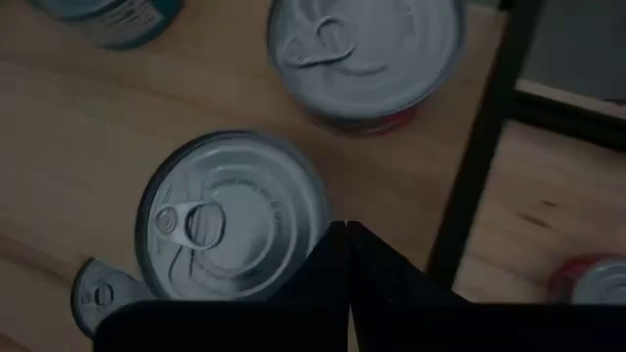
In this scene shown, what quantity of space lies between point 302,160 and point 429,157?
0.223ft

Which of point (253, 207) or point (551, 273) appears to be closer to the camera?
point (253, 207)

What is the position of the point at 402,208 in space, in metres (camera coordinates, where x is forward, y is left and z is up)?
(0.156, -0.044, -0.015)

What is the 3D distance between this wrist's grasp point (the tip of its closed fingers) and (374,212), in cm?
5.3

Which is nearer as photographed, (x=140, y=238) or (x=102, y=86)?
(x=140, y=238)

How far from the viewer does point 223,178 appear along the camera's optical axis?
135mm

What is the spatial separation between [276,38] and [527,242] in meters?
0.276

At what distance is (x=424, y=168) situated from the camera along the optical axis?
0.158 meters

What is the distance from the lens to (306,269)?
69mm

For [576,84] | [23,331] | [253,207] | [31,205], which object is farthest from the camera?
[23,331]

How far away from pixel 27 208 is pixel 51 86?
7.6 cm

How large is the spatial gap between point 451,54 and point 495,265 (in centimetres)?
22.4

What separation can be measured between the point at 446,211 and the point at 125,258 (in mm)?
171

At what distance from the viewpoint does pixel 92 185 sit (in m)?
0.182

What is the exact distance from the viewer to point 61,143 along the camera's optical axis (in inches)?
7.43

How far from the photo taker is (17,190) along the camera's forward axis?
18.7cm

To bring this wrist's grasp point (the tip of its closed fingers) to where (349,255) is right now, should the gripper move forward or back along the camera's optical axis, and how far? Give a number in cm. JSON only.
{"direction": "back", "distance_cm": 3.1}

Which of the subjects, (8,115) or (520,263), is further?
(520,263)

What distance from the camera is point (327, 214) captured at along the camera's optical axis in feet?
0.425

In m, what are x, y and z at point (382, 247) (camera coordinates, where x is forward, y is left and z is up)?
(0.082, -0.018, -0.018)

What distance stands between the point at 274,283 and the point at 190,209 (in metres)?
0.047

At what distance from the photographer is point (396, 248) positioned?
0.154 meters

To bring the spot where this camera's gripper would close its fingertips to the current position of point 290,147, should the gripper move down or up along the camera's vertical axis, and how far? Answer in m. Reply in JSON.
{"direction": "up", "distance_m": 0.032}

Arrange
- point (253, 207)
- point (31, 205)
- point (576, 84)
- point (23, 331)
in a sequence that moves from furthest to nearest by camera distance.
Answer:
point (23, 331) → point (576, 84) → point (31, 205) → point (253, 207)

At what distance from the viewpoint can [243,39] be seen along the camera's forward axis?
184 mm

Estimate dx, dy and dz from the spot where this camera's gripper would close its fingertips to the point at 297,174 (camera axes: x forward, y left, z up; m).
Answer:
(0.022, 0.017, 0.020)

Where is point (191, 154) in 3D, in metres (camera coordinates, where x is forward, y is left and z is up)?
(0.138, 0.053, 0.011)
